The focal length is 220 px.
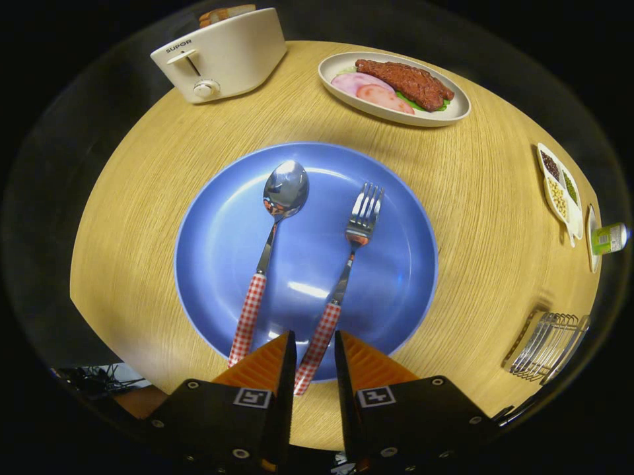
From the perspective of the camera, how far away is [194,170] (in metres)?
0.204

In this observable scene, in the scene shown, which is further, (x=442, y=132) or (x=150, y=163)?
(x=150, y=163)

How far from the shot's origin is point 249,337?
13.7cm

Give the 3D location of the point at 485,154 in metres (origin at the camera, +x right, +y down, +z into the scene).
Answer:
(0.201, -0.117, 0.182)

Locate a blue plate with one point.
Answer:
(402, 264)

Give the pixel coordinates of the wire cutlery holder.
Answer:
[547,346]

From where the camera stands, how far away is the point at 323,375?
13.4 cm

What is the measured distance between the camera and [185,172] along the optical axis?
20.4cm

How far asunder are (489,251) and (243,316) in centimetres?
23.0

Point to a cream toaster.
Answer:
(224, 56)

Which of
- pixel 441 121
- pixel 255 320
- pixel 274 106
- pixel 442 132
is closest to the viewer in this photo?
pixel 255 320

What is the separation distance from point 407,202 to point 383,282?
0.074 meters

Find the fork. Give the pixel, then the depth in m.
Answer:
[351, 264], 0.166 m

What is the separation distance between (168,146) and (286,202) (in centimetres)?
21.4

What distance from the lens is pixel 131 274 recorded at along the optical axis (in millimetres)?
190

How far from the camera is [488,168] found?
0.178m

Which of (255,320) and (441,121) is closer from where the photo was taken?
(255,320)

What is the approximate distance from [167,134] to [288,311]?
0.316 metres

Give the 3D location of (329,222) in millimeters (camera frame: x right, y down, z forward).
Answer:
(10, -14, 175)

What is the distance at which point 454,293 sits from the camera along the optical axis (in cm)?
15.9

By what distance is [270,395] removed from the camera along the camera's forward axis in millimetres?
61
